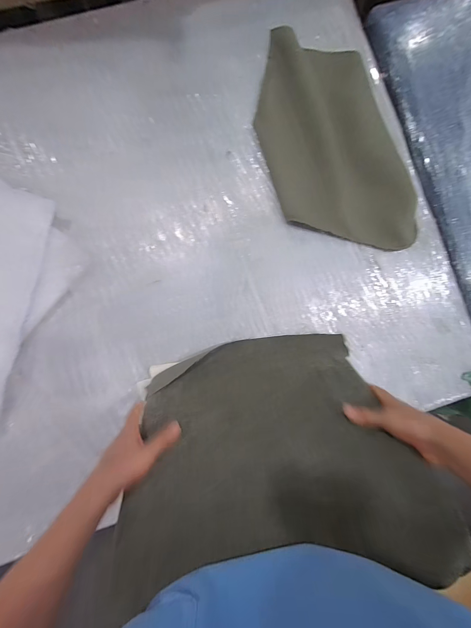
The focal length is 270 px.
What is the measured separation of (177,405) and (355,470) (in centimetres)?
31.3

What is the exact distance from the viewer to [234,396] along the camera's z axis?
0.507 m

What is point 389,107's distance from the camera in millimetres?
680

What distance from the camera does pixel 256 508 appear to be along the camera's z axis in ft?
1.124

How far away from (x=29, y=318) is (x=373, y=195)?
831 millimetres

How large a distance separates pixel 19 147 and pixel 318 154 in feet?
2.304

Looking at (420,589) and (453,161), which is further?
(453,161)

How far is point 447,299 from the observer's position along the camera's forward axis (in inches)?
25.90

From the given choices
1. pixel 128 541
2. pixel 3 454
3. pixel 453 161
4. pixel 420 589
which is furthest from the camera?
pixel 453 161

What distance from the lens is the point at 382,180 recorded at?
62.3cm

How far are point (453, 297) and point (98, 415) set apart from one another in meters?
0.891

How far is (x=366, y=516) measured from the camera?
32.3 centimetres

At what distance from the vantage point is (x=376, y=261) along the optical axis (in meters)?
0.649

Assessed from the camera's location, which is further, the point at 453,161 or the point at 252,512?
the point at 453,161

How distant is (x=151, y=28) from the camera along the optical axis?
26.62 inches

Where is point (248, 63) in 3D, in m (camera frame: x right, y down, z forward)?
(0.031, -0.627, 0.672)

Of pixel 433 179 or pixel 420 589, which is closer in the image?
pixel 420 589

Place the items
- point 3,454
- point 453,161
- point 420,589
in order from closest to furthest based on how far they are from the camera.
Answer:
point 420,589 < point 3,454 < point 453,161

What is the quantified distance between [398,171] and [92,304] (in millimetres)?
767

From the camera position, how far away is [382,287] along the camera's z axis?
0.651m

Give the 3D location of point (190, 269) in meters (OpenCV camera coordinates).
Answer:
(-0.108, -0.106, 0.638)

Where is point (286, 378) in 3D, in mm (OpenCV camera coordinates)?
(101, 127, 528)

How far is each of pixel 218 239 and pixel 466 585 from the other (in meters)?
1.760
